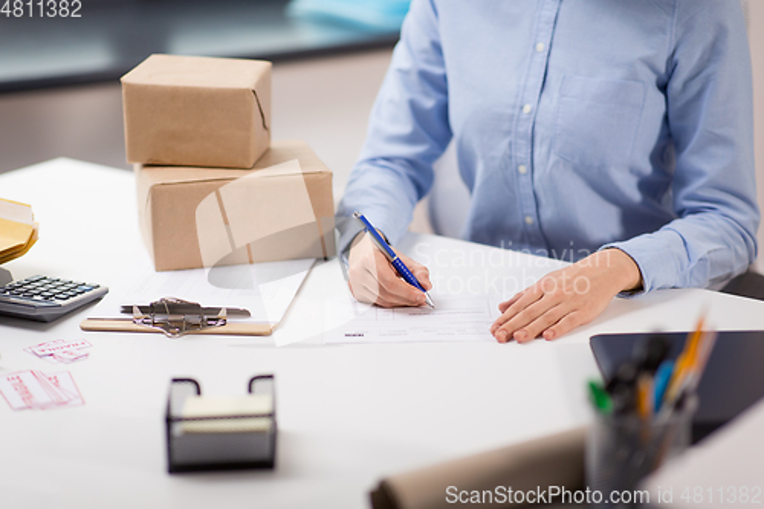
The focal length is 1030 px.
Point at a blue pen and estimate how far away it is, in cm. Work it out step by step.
Pixel: (391, 257)
Opposite edges: (355, 213), (434, 307)
Apparent span = sqrt((434 - 355)^2 + (307 - 213)^2) = 123 px
Physical span: about 13.8 cm
Distance from the camera = focal length * physical span / apparent span = 1030 * 13.8 / 123 = 115.6 cm
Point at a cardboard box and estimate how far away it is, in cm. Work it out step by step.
Pixel: (239, 211)
Opposite edges: (141, 220), (333, 202)
Apparent span = sqrt((333 - 141)^2 + (220 - 202)^2) = 193 px
Physical span: about 23.2 cm
Distance from the camera = focal length * physical span / apparent span = 1030 * 23.2 / 193 = 123.8 cm
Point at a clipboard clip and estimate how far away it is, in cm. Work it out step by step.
Pixel: (178, 317)
Opposite edges: (133, 315), (226, 318)
Apparent span = sqrt((226 - 133)^2 + (318 - 315)^2) = 93 px
Physical span: about 9.9 cm
Distance from the camera = focal length * physical span / apparent span = 1030 * 9.9 / 93 = 109.6 cm
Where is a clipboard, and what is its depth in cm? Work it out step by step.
Pixel: (202, 298)
Opposite edges: (92, 311), (300, 286)
Apparent span = sqrt((300 - 92)^2 + (311 - 286)^2) = 209 px
Physical span: about 23.8 cm
Distance from the camera = focal length * physical span / apparent span = 1030 * 23.8 / 209 = 117.3 cm
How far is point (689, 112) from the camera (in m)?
1.286
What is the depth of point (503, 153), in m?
1.414
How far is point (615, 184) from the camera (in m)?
1.365
